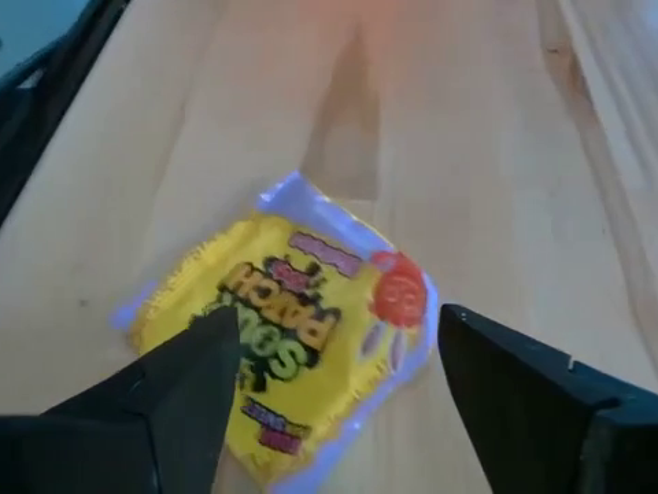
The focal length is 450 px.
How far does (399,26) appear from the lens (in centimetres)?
22.7

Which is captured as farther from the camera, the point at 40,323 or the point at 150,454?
the point at 40,323

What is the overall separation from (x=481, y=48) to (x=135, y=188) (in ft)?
0.571

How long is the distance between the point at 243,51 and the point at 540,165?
14.3 cm

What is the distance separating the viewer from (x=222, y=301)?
129 mm

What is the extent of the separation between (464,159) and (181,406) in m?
0.148

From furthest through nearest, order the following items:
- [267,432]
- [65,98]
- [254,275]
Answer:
[65,98] → [254,275] → [267,432]

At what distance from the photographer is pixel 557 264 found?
0.155 metres

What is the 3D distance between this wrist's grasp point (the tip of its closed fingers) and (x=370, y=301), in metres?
0.017

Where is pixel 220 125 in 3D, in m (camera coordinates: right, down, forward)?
(-0.046, -0.051, 0.184)

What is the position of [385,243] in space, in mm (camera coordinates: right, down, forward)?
(17, -1, 135)

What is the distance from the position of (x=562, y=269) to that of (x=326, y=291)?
0.084 metres

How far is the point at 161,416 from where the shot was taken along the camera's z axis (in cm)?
5.9

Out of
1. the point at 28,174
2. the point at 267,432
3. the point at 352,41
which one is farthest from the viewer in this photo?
the point at 352,41

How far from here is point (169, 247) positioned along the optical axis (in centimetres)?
15.0

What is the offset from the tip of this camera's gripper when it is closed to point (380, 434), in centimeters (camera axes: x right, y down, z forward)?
(1.0, 3.2, 1.3)

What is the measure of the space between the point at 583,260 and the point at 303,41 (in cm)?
15.7

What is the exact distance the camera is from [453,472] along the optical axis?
118 millimetres

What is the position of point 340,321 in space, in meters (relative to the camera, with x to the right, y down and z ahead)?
(0.003, 0.020, 0.122)

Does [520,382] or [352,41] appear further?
[352,41]

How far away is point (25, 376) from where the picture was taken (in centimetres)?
12.4

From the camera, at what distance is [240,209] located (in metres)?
0.160

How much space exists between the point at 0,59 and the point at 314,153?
6.23 inches

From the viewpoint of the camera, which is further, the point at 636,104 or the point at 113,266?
the point at 636,104

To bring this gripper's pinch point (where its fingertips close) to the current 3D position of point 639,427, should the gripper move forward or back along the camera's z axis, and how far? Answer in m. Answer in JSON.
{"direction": "back", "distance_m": 0.054}

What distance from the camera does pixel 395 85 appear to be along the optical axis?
20.2 cm

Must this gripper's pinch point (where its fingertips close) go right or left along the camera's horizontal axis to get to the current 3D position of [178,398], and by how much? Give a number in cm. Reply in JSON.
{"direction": "left", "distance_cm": 2.7}
